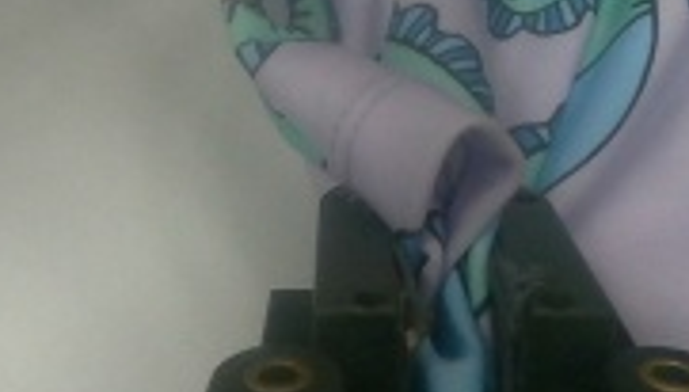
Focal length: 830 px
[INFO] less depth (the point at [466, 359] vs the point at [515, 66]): The point at [466, 359]
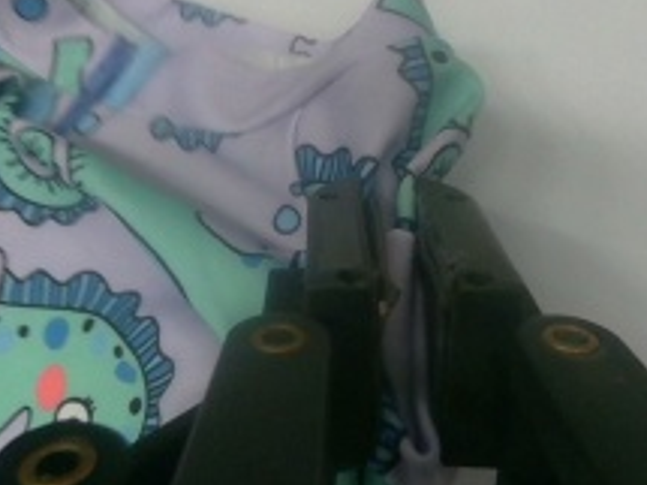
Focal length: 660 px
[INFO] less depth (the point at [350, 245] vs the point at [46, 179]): The point at [350, 245]
